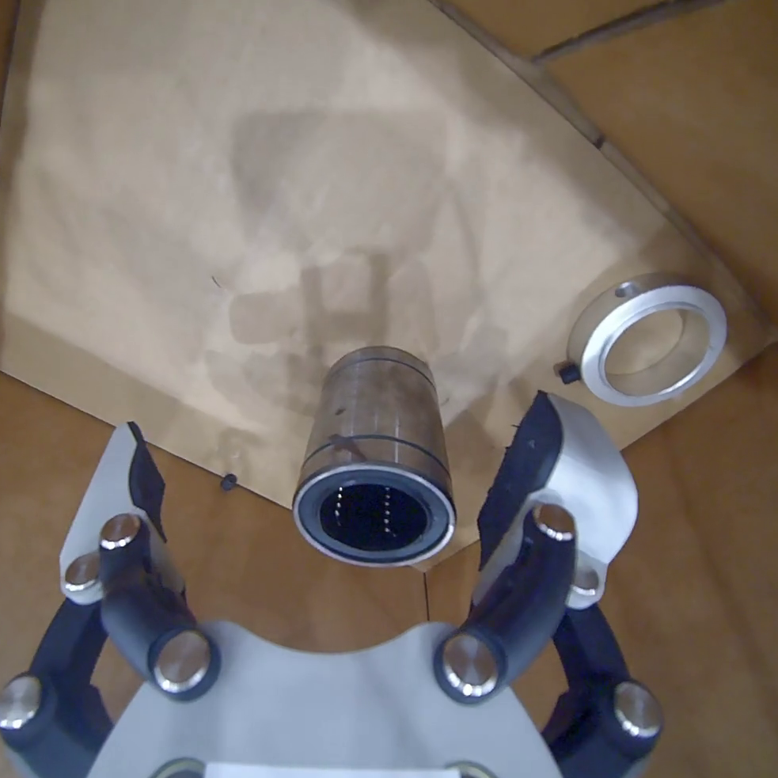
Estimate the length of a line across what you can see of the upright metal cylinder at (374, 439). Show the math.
Real size ≈ 8.3 cm
Endpoints: (374, 346), (374, 566)
Size in pixels = 566 − 346 = 220 px
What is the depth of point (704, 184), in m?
0.082
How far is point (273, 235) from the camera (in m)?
0.134
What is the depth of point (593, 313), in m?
0.132
